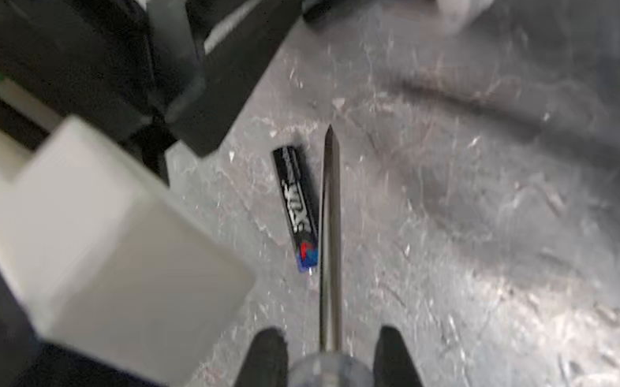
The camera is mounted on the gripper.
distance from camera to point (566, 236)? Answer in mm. Depth: 116 mm.
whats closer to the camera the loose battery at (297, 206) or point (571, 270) It looks like point (571, 270) is nearer.
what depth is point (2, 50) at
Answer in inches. It's 4.6 in away.
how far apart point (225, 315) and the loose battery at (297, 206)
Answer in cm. Roughly 10.5 cm.
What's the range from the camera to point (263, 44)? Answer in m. It's 0.153 m away.
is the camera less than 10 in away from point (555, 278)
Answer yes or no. Yes
